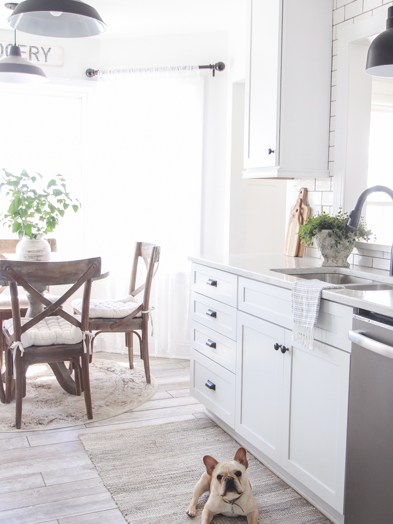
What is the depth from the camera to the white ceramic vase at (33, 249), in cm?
336.7
